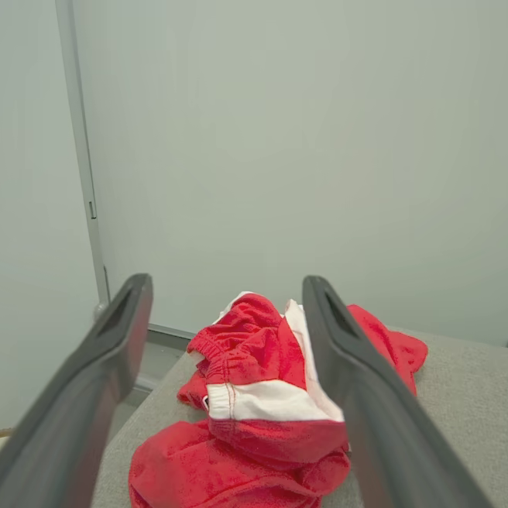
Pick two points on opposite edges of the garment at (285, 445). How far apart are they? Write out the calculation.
Actual span ≈ 15.0 cm
Edges: (179, 392), (346, 475)
Span in pixels = √((346 - 179)² + (475 - 392)²) = 186 px
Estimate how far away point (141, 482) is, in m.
0.252
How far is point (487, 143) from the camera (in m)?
0.605
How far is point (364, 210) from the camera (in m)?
0.715
